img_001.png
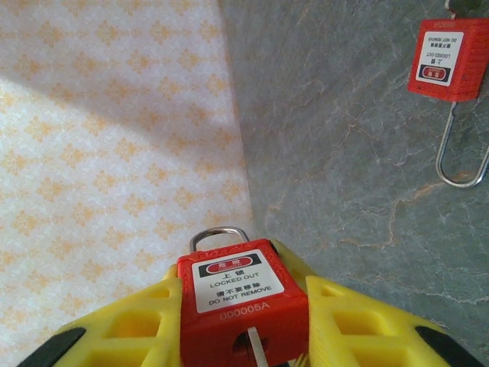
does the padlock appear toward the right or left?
Right.

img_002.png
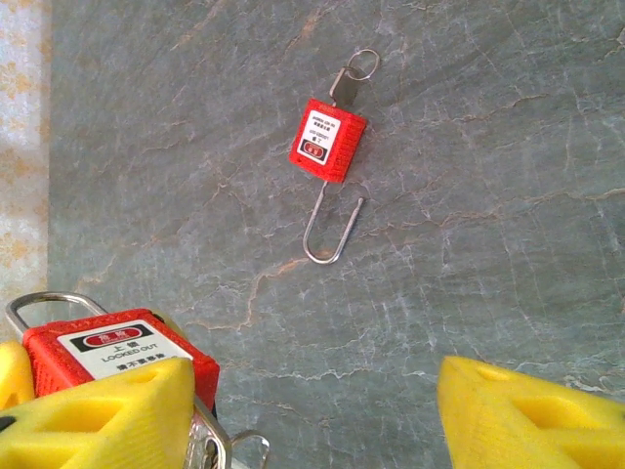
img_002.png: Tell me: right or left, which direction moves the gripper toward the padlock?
Left.

